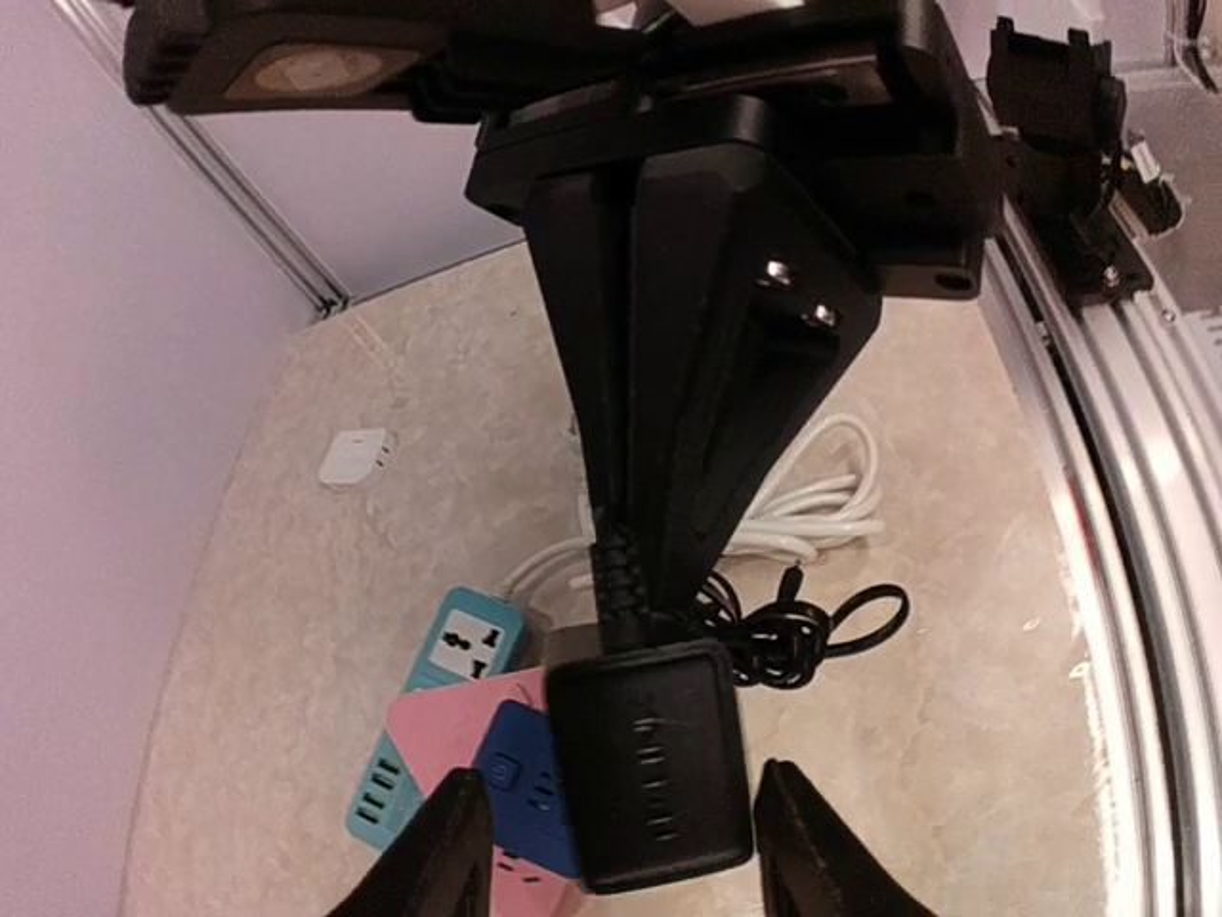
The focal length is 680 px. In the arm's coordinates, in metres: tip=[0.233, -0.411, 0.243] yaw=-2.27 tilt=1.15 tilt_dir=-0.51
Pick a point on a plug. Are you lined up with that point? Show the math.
Plug: at (646, 734)
Where the gripper would land if it went straight down: (621, 793)
Error right in the picture ≈ 0.006 m
Error up in the picture ≈ 0.008 m
Picture right, in the arm's axes = (cos(yaw), sin(yaw)) = (cos(-2.27), sin(-2.27)) = (-0.644, -0.765)
Picture up, in the arm's axes = (-sin(yaw), cos(yaw)) = (0.765, -0.644)
Move = error right × picture right + error up × picture up = 0.006 × (-0.644, -0.765) + 0.008 × (0.765, -0.644) = (0.002, -0.010) m
Target = tip + move = (0.233, -0.411) + (0.002, -0.010) = (0.235, -0.421) m
Distance to move = √(0.002² + (-0.010)²) = 0.010 m
Lined up (within 0.02 m)? 0.010 < 0.02, so yes
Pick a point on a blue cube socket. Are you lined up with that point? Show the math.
Blue cube socket: at (478, 635)
Where the gripper would land if it went straight down: (621, 793)
Error right in the picture ≈ -0.166 m
Error up in the picture ≈ 0.128 m
Picture right, in the arm's axes = (cos(yaw), sin(yaw)) = (cos(-2.27), sin(-2.27)) = (-0.644, -0.765)
Picture up, in the arm's axes = (-sin(yaw), cos(yaw)) = (0.765, -0.644)
Move = error right × picture right + error up × picture up = -0.166 × (-0.644, -0.765) + 0.128 × (0.765, -0.644) = (0.205, 0.045) m
Target = tip + move = (0.233, -0.411) + (0.205, 0.045) = (0.438, -0.366) m
Distance to move = √(0.205² + 0.045²) = 0.210 m
Lined up (within 0.02 m)? 0.210 ≥ 0.02, so no
